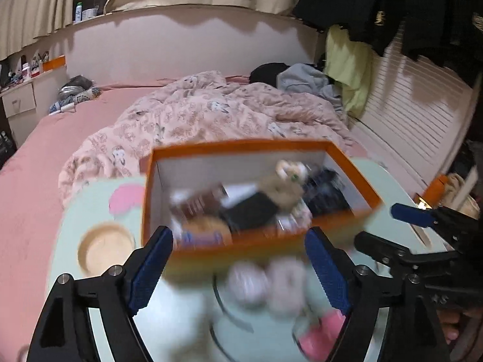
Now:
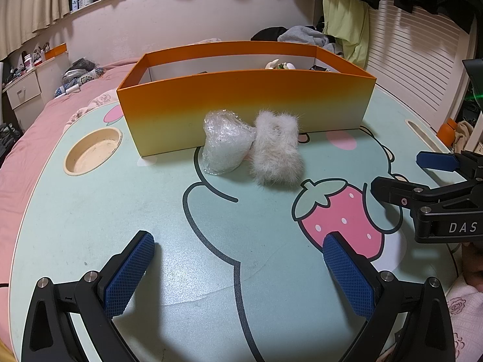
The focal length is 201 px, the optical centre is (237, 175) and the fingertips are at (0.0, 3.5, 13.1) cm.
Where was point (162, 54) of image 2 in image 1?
[172, 149]
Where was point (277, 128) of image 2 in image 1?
[289, 283]
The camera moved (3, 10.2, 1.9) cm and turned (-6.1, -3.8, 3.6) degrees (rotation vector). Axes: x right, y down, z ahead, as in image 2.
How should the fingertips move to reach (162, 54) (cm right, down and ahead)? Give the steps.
Same point in image 1: (172, 149)
Lens distortion: too large to triangulate
Depth by eye ≈ 20.5 cm
Right of the camera ≈ -9.4 cm
Down from the camera ≈ -15.2 cm
From the fingertips = (right, down, depth) - fingertips = (-9.4, -15.2, 20.5) - (0.0, 3.5, 13.1) = (-9.4, -18.7, 7.4) cm
Would the fingertips close on that exact spot? no
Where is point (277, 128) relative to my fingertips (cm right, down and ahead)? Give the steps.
Same point in image 1: (289, 283)
Lens distortion: too large to triangulate
Depth by eye ≈ 13.2 cm
Right of the camera = (x - centre x) · depth / focal length = (277 - 237) · 13.2 / 201 = 2.6 cm
Down from the camera = (y - centre y) · depth / focal length = (128 - 175) · 13.2 / 201 = -3.1 cm
From the fingertips = (right, down, depth) - fingertips = (2.6, -3.1, 13.2) - (0.0, 3.5, 13.1) = (2.6, -6.6, 0.1) cm
Would the fingertips close on that exact spot? no
